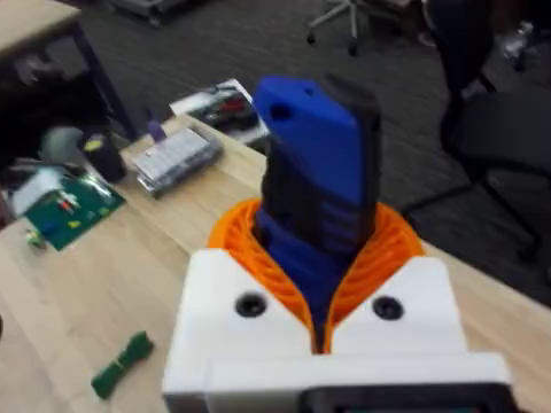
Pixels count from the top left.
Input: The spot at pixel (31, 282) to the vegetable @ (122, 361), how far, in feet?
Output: 1.0 ft
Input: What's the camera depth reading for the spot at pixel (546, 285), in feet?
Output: 5.2 ft
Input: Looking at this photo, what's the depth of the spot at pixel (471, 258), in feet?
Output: 5.7 ft
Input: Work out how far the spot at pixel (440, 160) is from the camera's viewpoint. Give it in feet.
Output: 7.2 ft
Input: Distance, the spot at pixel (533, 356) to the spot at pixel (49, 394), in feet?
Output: 2.4 ft
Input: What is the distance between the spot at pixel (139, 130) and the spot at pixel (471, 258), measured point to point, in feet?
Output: 7.3 ft
